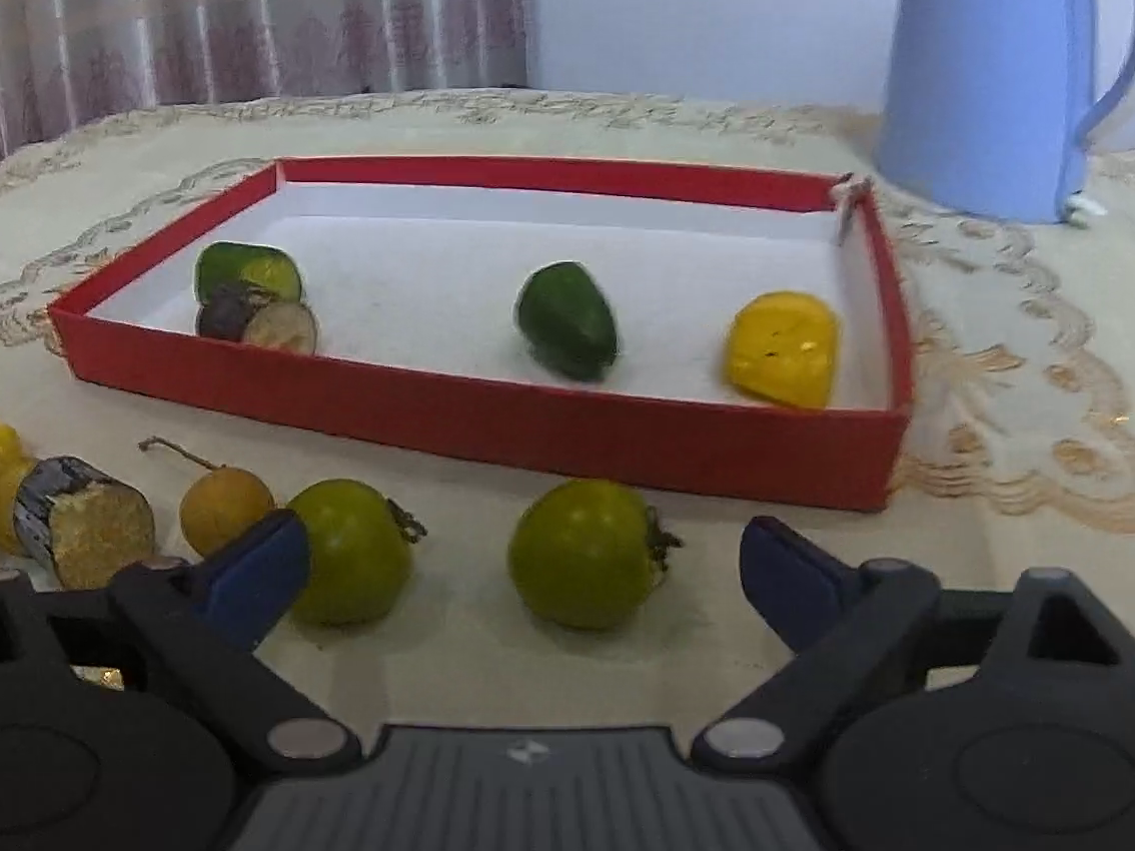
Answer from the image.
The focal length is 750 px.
The vector from the blue kettle near column 1000, row 46 to the green round fruit near column 584, row 556 has a length of 0.396 m.
To fit around the green round fruit near column 584, row 556, the fingers should spread 0.034 m.
For the green round fruit near column 584, row 556 versus the blue kettle near column 1000, row 46, the deeper object is the blue kettle.
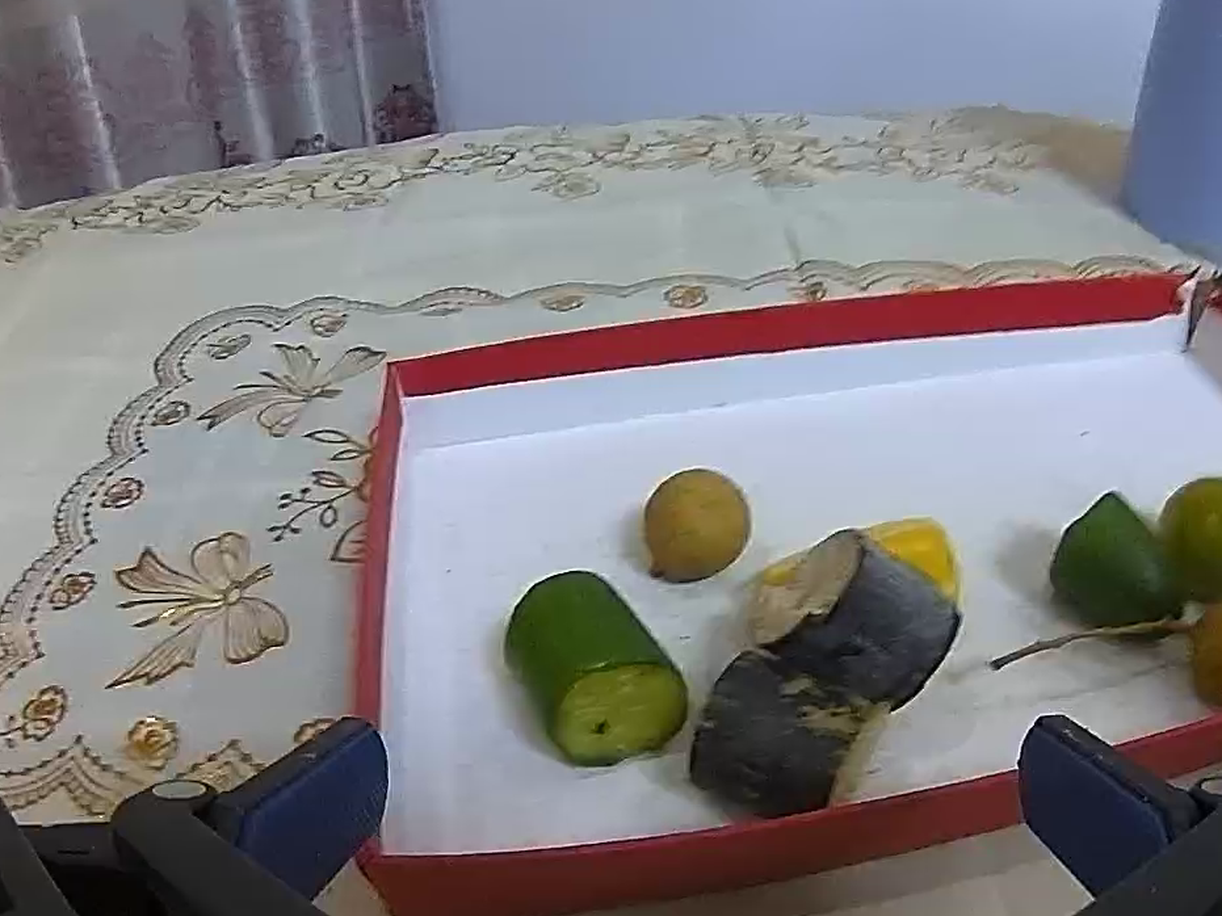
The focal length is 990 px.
The vector from the embroidered cream tablecloth near column 59, row 404 to the tan round fruit near column 696, row 522 has a length of 0.303 m.
To fit around the tan round fruit near column 696, row 522, the fingers should spread 0.031 m.
For the embroidered cream tablecloth near column 59, row 404 versus the tan round fruit near column 696, row 522, the deeper object is the embroidered cream tablecloth.
